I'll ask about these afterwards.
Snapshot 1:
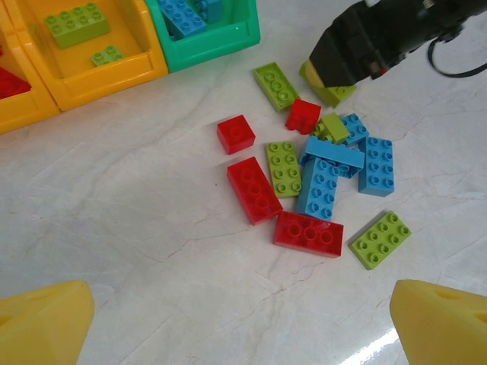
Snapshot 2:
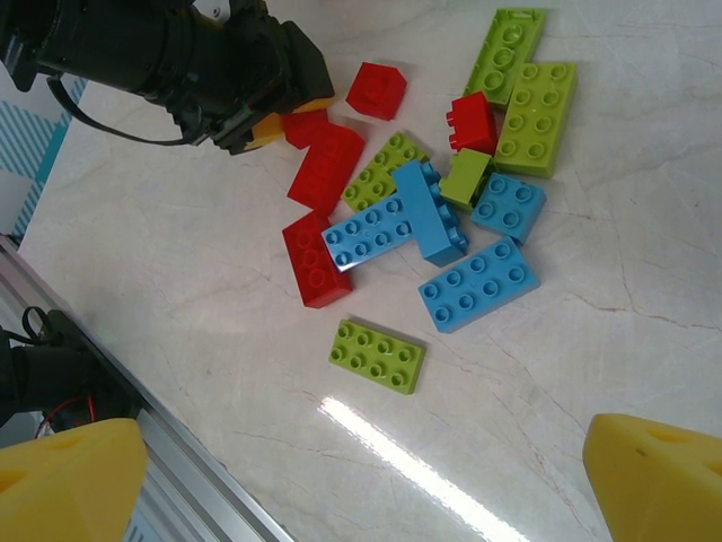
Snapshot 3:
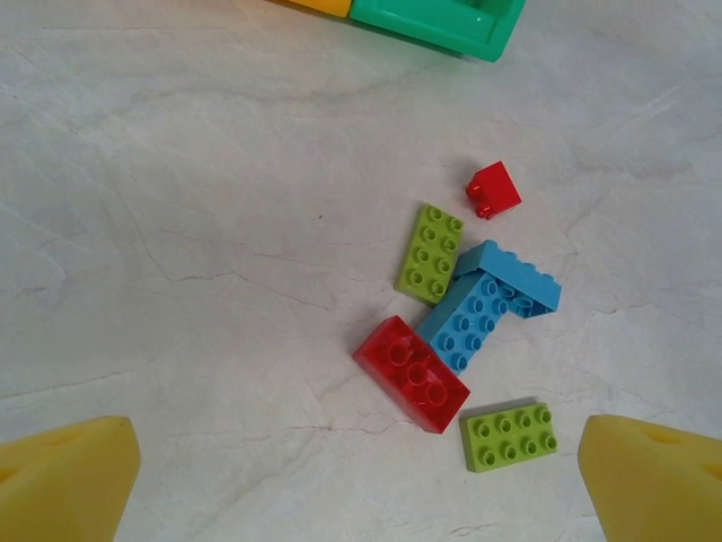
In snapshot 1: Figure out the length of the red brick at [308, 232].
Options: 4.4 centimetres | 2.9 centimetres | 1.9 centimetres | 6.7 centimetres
6.7 centimetres
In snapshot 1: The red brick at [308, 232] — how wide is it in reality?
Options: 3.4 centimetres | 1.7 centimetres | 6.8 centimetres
3.4 centimetres
